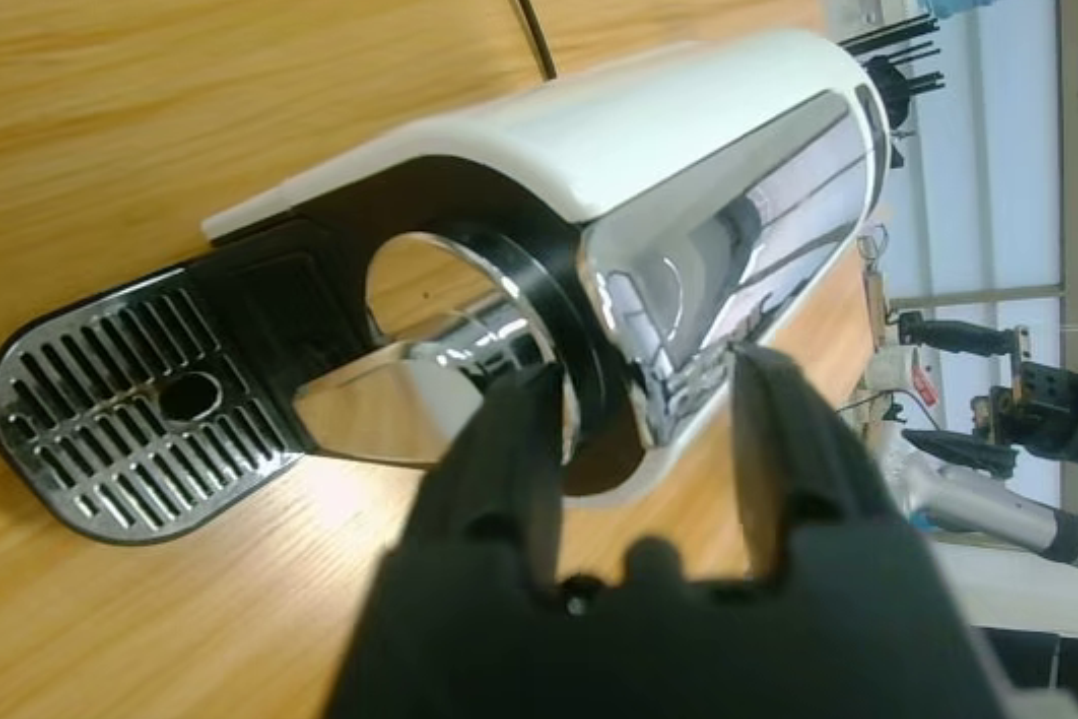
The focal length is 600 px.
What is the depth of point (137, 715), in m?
0.23
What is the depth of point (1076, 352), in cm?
235.2
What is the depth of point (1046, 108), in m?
2.06
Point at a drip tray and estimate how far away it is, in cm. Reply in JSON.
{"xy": [128, 413], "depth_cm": 20.5}
